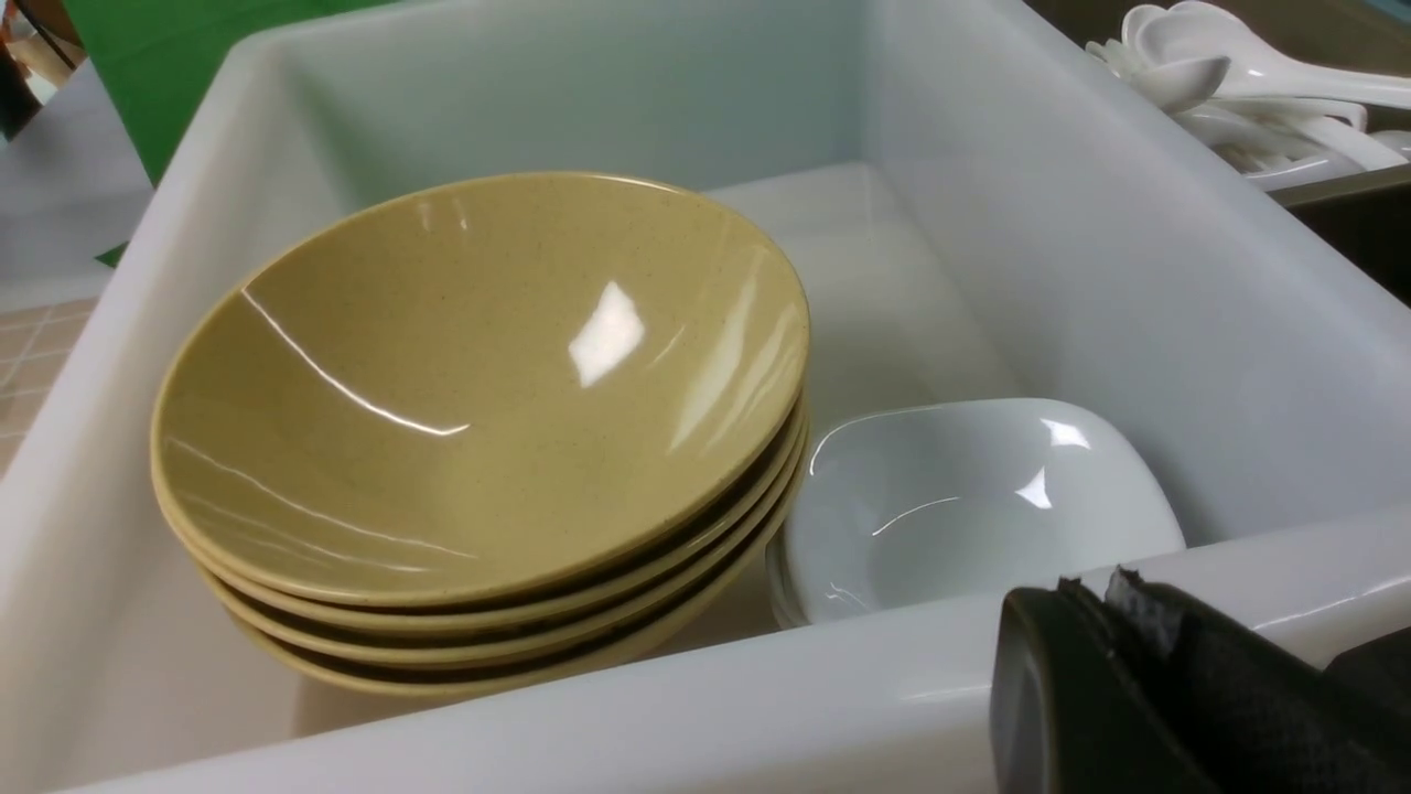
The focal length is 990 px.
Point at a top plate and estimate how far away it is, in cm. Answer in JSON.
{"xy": [487, 384], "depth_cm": 42.9}
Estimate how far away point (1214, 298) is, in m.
0.323
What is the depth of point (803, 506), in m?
0.342
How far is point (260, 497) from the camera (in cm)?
34.1
